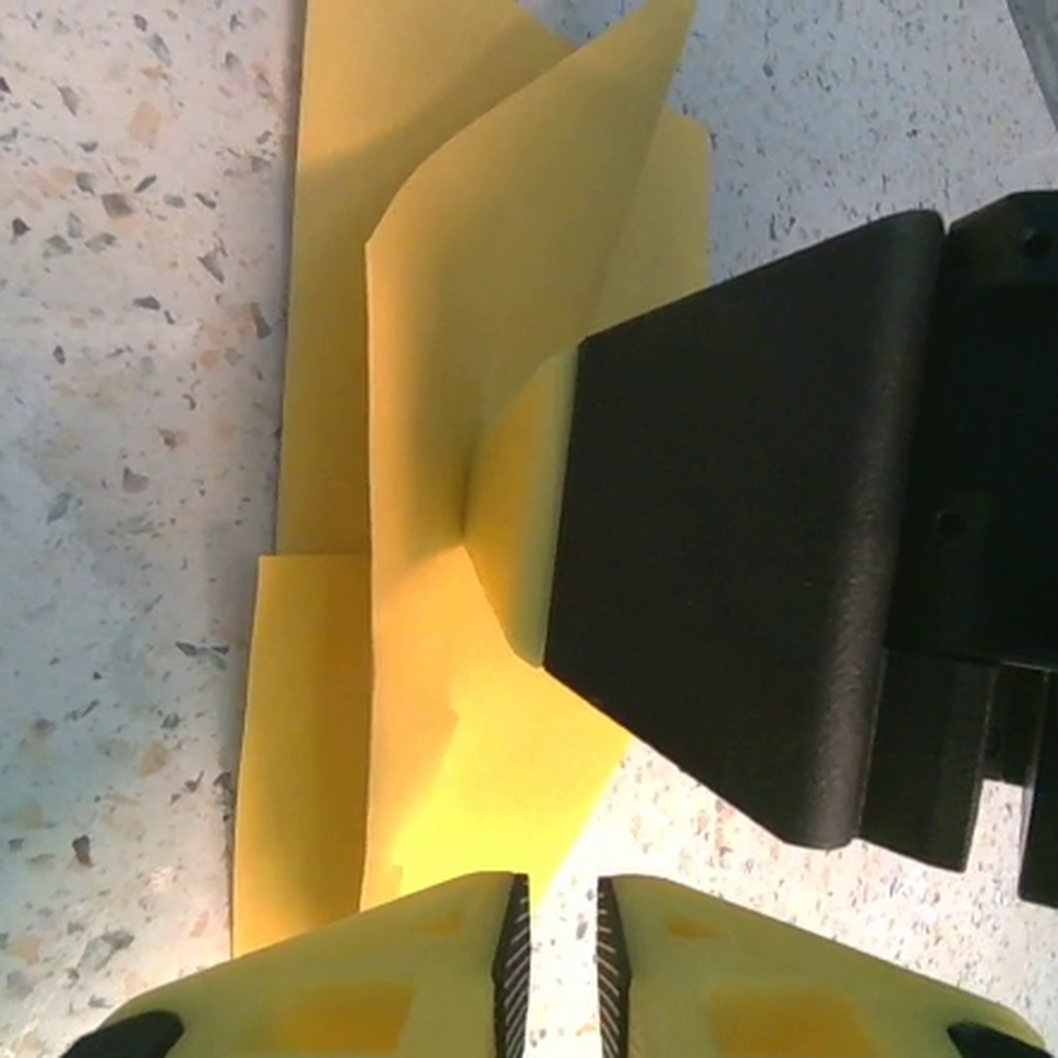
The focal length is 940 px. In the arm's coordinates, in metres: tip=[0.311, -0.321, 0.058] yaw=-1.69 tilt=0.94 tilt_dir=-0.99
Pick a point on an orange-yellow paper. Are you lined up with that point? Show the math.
Orange-yellow paper: at (500, 185)
Going straight down, the gripper lands at: (316, 845)
Gap right in the image ≈ 0.025 m
Gap up in the image ≈ 0.100 m
Image right, in the arm's axes = (cos(yaw), sin(yaw)) = (cos(-1.69), sin(-1.69)) = (-0.119, -0.993)
Image up, in the arm's axes = (-sin(yaw), cos(yaw)) = (0.993, -0.119)
Move = gap right × image right + gap up × image up = 0.025 × (-0.119, -0.993) + 0.100 × (0.993, -0.119) = (0.096, -0.037) m
New position = tip + move = (0.311, -0.321) + (0.096, -0.037) = (0.407, -0.358) m
Distance to move = √(0.096² + (-0.037)²) = 0.103 m
Lined up (within 0.02 m)? 0.103 ≥ 0.02, so no
